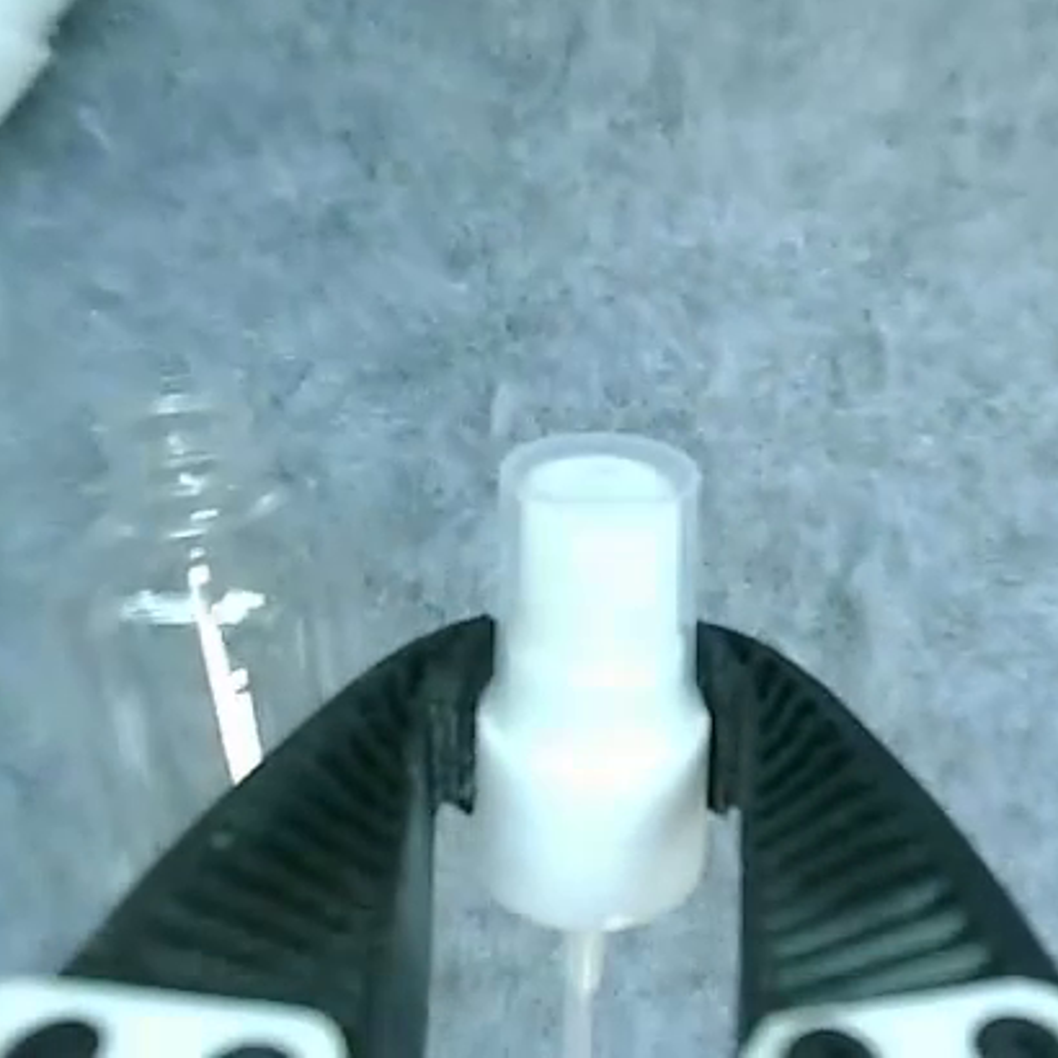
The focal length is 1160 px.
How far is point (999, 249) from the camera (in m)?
0.166
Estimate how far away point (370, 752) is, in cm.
10.3
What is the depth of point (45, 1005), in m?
0.072
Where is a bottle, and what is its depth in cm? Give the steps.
Location: (197, 651)
Endpoints: (63, 645), (336, 645)
Size in pixels = 336 − 63 = 273 px
Actual size ≈ 4.3 cm
Distance from the camera = focal length × actual size ÷ size in pixels = 1160 × 4.3 ÷ 273 = 18.3 cm
